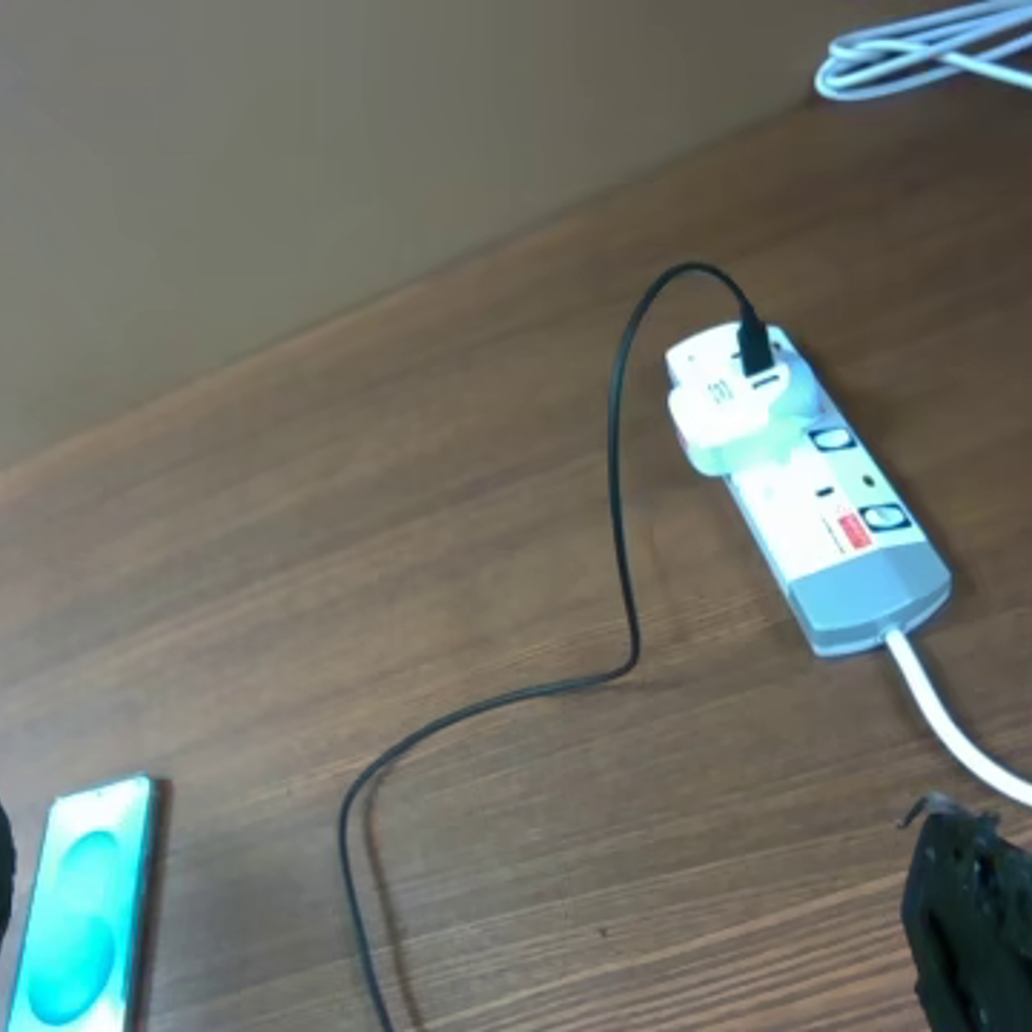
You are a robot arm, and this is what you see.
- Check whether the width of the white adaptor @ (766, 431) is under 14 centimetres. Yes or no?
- Yes
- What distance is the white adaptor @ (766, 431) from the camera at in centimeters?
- 44.9 centimetres
